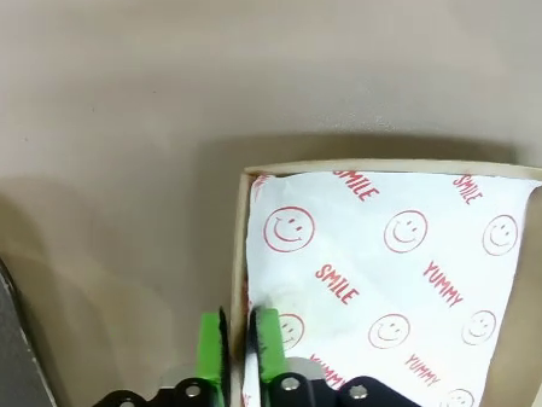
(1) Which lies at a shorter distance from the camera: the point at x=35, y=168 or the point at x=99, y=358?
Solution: the point at x=35, y=168
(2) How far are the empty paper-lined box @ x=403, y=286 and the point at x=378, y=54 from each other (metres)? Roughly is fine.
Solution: 0.09 m
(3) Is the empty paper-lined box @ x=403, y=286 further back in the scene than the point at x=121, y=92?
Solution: yes
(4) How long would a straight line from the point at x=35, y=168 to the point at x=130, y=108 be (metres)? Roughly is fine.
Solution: 0.04 m
